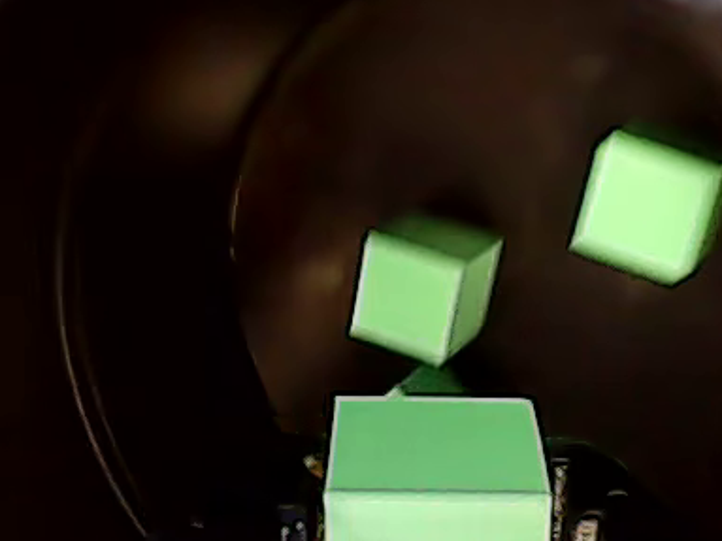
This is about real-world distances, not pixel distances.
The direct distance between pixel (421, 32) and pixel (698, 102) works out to 5.6 cm.
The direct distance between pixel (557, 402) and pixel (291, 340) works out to 6.1 cm.
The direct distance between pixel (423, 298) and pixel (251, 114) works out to 5.8 cm.
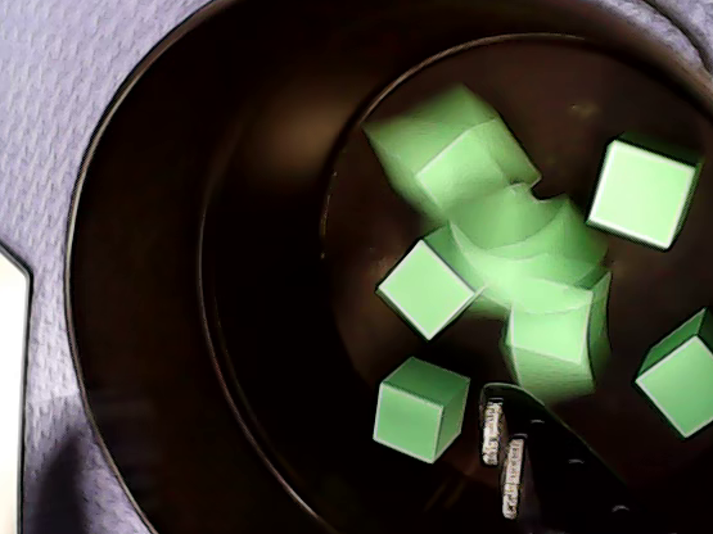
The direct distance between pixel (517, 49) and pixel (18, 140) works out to 20.3 cm.
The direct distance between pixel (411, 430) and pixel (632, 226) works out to 8.4 cm.
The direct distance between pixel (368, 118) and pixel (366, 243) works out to 3.8 cm.
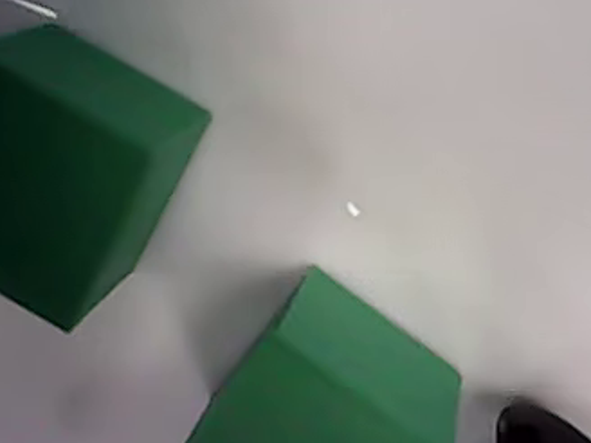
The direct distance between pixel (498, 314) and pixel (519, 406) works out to 1.0 cm.
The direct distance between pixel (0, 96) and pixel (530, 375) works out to 6.2 cm.
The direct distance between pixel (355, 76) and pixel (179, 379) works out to 4.3 cm.
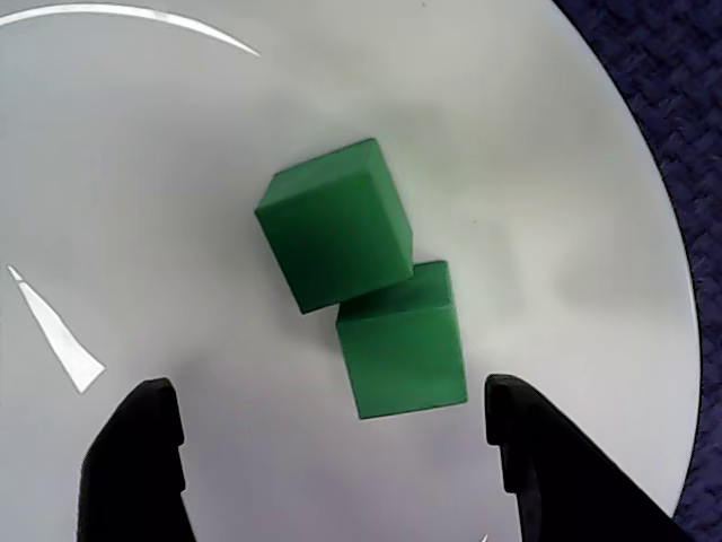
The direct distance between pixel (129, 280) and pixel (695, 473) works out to 15.8 cm.
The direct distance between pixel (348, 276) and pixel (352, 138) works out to 2.8 cm.
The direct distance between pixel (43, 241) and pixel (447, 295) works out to 9.6 cm.
